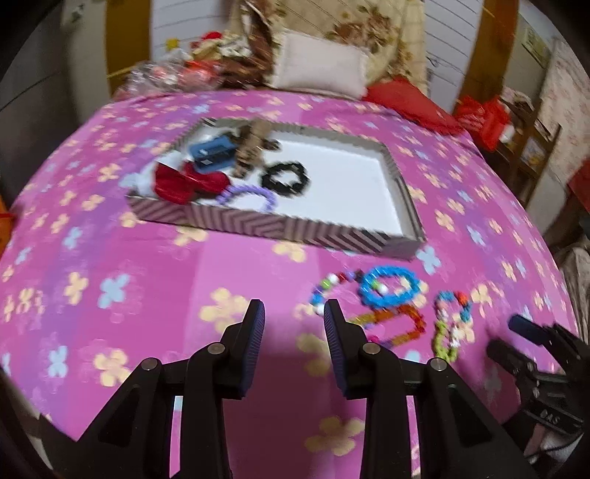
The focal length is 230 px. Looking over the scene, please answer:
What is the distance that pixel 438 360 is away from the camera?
0.07 meters

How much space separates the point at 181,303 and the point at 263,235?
102 millimetres

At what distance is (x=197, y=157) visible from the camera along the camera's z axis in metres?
0.27

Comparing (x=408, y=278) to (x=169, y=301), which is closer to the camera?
(x=169, y=301)

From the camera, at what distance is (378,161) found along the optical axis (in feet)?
1.19

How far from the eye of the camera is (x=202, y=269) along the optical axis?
200 mm

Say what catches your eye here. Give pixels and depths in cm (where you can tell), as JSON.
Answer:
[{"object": "striped tray", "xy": [257, 225], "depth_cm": 21.2}, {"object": "purple bracelet", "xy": [247, 195]}, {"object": "black scrunchie", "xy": [285, 178], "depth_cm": 29.6}, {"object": "blue clip", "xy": [212, 153], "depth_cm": 27.7}, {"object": "red bow", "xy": [184, 182], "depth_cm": 21.4}]

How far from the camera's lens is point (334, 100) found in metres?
0.59

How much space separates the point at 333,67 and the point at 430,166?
676 millimetres

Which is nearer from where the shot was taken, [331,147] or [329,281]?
[329,281]

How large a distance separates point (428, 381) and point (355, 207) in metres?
0.24

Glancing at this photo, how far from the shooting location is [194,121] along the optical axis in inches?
16.14

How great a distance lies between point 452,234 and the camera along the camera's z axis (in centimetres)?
27.8

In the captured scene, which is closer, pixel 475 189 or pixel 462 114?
pixel 475 189

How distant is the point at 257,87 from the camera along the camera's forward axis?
2.463 feet

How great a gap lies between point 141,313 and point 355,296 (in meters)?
0.20

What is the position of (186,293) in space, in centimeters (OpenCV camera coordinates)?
(-9.7, 4.1, 18.2)

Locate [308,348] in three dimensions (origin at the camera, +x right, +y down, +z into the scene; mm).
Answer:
(10, 80, 167)
